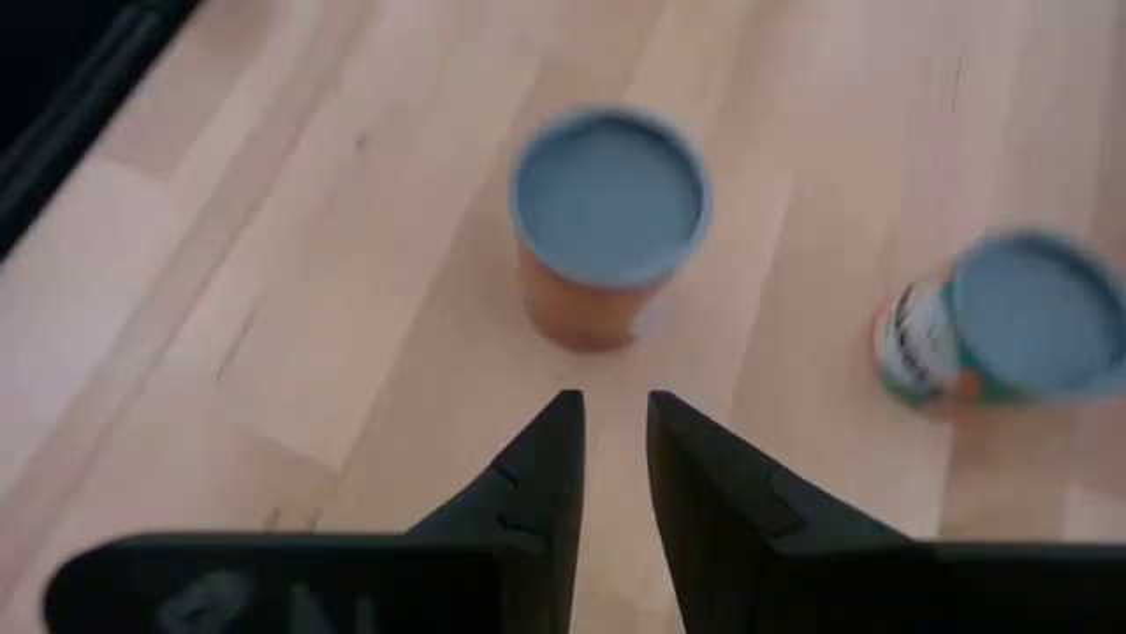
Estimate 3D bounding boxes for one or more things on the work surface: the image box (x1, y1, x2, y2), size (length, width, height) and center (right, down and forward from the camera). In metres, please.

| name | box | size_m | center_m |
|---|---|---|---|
| colorful printed cup | [510, 107, 711, 350] | [0.063, 0.062, 0.084] | [0.014, -0.025, 0.220] |

